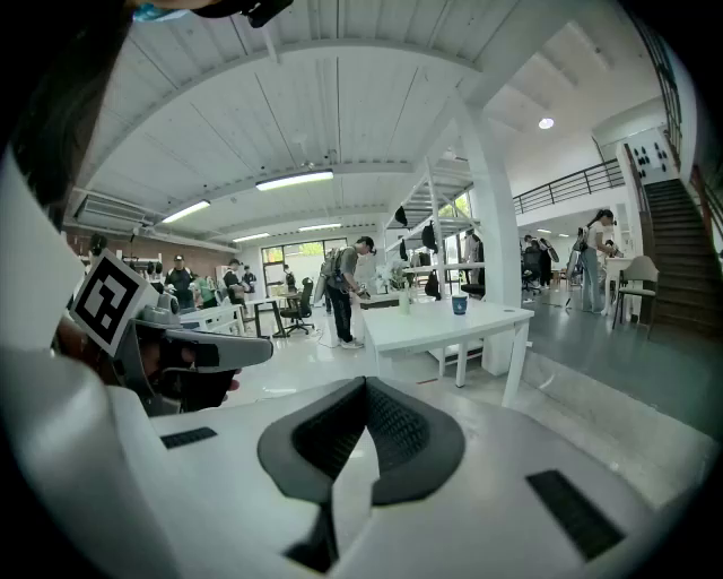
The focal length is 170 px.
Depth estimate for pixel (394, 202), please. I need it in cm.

444.4 centimeters

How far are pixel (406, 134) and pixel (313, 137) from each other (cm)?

143.2 centimeters

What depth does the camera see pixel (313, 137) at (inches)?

78.9 inches

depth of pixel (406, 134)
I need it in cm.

209.9 centimeters

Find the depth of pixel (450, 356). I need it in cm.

176.6 centimeters

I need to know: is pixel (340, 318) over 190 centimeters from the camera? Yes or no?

yes

